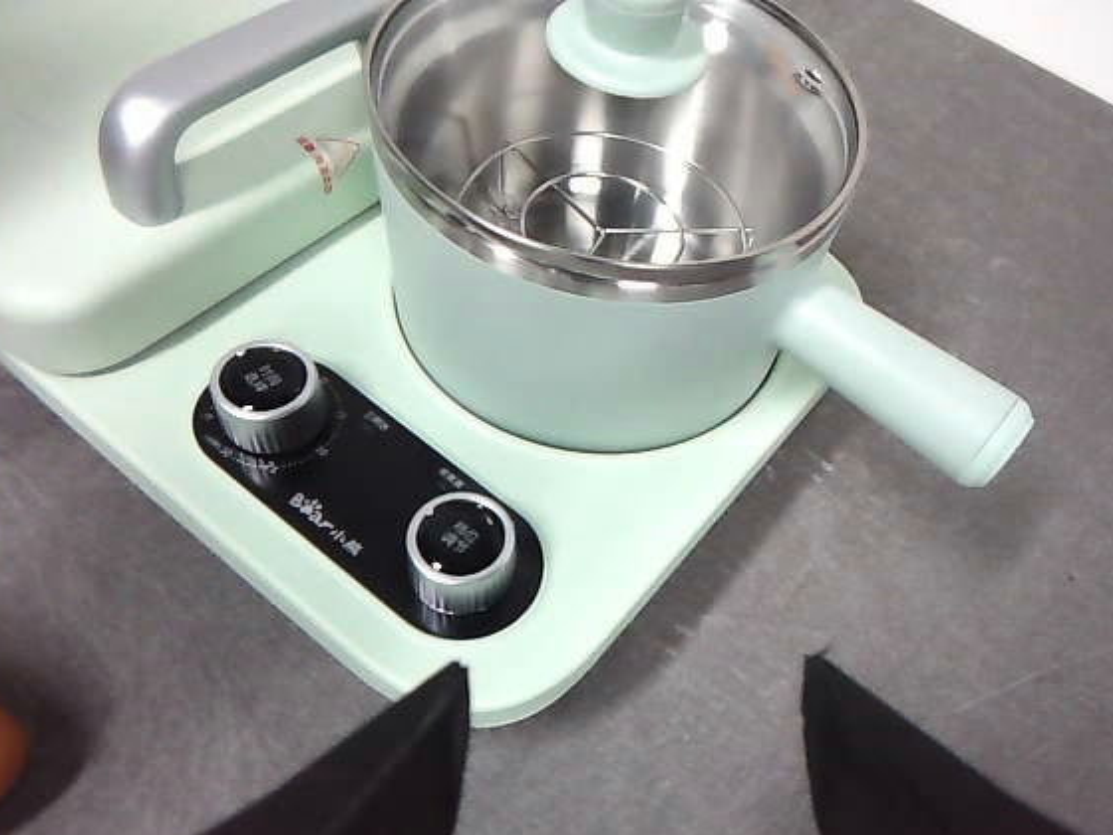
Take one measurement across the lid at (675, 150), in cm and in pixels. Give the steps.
Physical span: about 14.8 cm
Edge pixels: (380, 150), (861, 150)
Span in pixels = 861 - 380 = 481 px
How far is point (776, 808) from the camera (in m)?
0.32
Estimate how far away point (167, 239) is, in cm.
29.9
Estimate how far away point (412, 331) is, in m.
0.32
